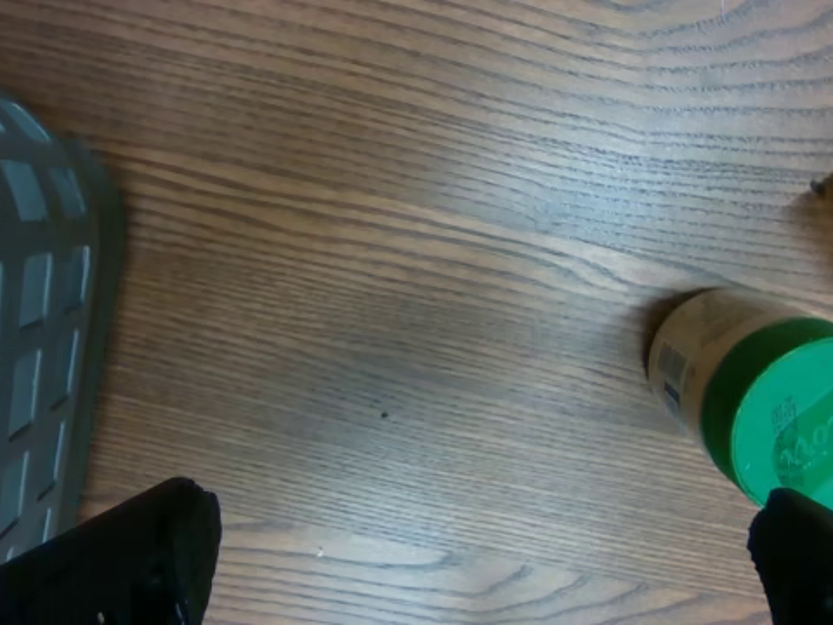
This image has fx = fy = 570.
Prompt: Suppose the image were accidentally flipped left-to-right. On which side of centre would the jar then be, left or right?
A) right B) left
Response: B) left

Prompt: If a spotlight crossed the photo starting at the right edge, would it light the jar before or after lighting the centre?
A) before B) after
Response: A) before

